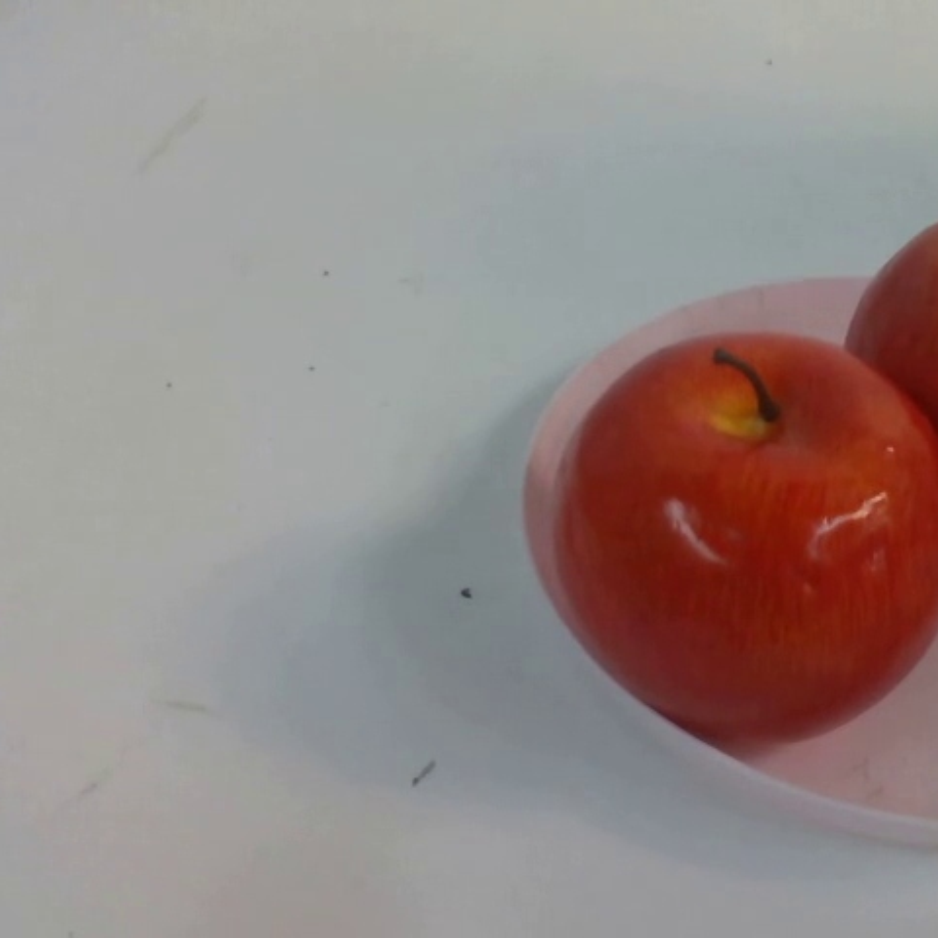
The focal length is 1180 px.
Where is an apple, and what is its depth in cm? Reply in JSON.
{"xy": [757, 509], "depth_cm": 20.2}
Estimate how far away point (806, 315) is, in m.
0.34
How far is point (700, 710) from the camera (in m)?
0.22
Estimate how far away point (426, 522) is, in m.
0.30
